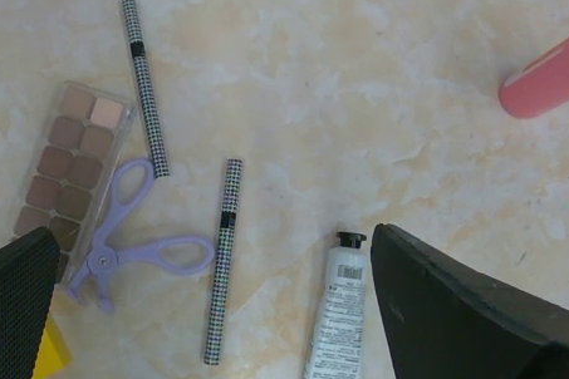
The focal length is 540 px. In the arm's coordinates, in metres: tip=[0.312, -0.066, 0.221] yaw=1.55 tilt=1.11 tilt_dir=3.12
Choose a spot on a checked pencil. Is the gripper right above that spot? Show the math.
Checked pencil: at (222, 259)
Going straight down, the gripper lands at: (211, 275)
Error right in the image ≈ 0.007 m
Error up in the image ≈ 0.011 m
Image right, in the arm's axes = (cos(yaw), sin(yaw)) = (cos(1.55), sin(1.55)) = (0.021, 1.000)
Image up, in the arm's axes = (-sin(yaw), cos(yaw)) = (-1.000, 0.021)
Move = error right × image right + error up × image up = 0.007 × (0.021, 1.000) + 0.011 × (-1.000, 0.021) = (-0.011, 0.007) m
New position = tip + move = (0.312, -0.066) + (-0.011, 0.007) = (0.301, -0.059) m
Length of the move = √((-0.011)² + 0.007²) = 0.013 m
Lined up (within 0.02 m)? 0.013 < 0.02, so yes
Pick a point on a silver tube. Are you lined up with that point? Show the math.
Silver tube: at (334, 329)
Going straight down, the gripper lands at: (211, 275)
Error right in the image ≈ 0.075 m
Error up in the image ≈ -0.031 m
Image right, in the arm's axes = (cos(yaw), sin(yaw)) = (cos(1.55), sin(1.55)) = (0.021, 1.000)
Image up, in the arm's axes = (-sin(yaw), cos(yaw)) = (-1.000, 0.021)
Move = error right × image right + error up × image up = 0.075 × (0.021, 1.000) + (-0.031) × (-1.000, 0.021) = (0.033, 0.074) m
New position = tip + move = (0.312, -0.066) + (0.033, 0.074) = (0.345, 0.008) m
Length of the move = √(0.033² + 0.074²) = 0.081 m
Lined up (within 0.02 m)? 0.081 ≥ 0.02, so no
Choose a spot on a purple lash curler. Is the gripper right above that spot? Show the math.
Purple lash curler: at (103, 260)
Going straight down, the gripper lands at: (211, 275)
Error right in the image ≈ -0.066 m
Error up in the image ≈ 0.009 m
Image right, in the arm's axes = (cos(yaw), sin(yaw)) = (cos(1.55), sin(1.55)) = (0.021, 1.000)
Image up, in the arm's axes = (-sin(yaw), cos(yaw)) = (-1.000, 0.021)
Move = error right × image right + error up × image up = -0.066 × (0.021, 1.000) + 0.009 × (-1.000, 0.021) = (-0.010, -0.066) m
New position = tip + move = (0.312, -0.066) + (-0.010, -0.066) = (0.302, -0.132) m
Length of the move = √((-0.010)² + (-0.066)²) = 0.067 m
Lined up (within 0.02 m)? 0.067 ≥ 0.02, so no
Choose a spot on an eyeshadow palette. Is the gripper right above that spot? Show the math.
Eyeshadow palette: at (74, 162)
Going straight down, the gripper lands at: (211, 275)
Error right in the image ≈ -0.090 m
Error up in the image ≈ 0.073 m
Image right, in the arm's axes = (cos(yaw), sin(yaw)) = (cos(1.55), sin(1.55)) = (0.021, 1.000)
Image up, in the arm's axes = (-sin(yaw), cos(yaw)) = (-1.000, 0.021)
Move = error right × image right + error up × image up = -0.090 × (0.021, 1.000) + 0.073 × (-1.000, 0.021) = (-0.075, -0.088) m
New position = tip + move = (0.312, -0.066) + (-0.075, -0.088) = (0.237, -0.154) m
Length of the move = √((-0.075)² + (-0.088)²) = 0.116 m
Lined up (within 0.02 m)? 0.116 ≥ 0.02, so no
